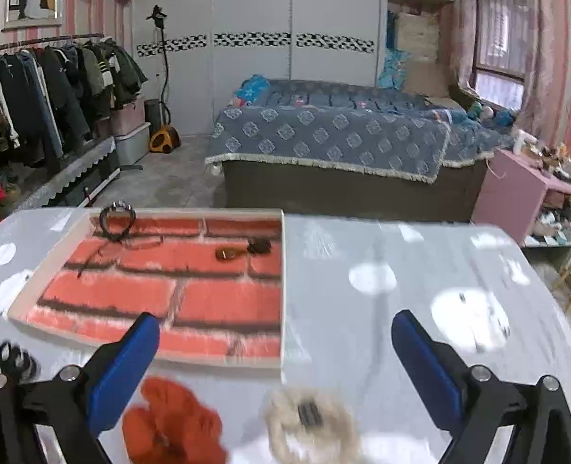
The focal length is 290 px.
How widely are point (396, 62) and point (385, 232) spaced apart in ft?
11.13

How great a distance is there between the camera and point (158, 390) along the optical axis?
0.624 ft

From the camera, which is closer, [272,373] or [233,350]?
[272,373]

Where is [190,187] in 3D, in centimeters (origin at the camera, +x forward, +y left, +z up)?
(222.6, 75.7, 35.7)

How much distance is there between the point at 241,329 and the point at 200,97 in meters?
3.46

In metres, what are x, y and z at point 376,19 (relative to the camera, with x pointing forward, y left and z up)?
(2.584, -1.091, 2.455)

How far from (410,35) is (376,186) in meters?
2.60

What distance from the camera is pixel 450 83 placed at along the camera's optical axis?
278.6 centimetres

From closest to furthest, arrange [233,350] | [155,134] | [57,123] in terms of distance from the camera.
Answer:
[233,350], [57,123], [155,134]

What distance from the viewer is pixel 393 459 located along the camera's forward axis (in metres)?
0.17

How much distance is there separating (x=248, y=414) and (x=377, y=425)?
0.355 feet

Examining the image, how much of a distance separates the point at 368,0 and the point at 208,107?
7.694 ft

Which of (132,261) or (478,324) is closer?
(478,324)

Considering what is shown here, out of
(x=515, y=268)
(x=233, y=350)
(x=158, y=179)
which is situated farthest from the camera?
(x=158, y=179)

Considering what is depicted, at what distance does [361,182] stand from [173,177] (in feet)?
5.33

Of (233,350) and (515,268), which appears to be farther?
(515,268)

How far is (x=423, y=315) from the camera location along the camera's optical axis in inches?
11.41

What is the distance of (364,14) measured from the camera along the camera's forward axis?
2559 mm

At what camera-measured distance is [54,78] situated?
1155 millimetres

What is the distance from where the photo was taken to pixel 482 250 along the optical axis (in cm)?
38.4

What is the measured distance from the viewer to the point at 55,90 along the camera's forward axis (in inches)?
46.76

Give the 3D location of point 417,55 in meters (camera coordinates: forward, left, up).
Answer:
(2.848, -1.655, 2.170)

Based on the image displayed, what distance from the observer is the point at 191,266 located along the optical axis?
359 millimetres
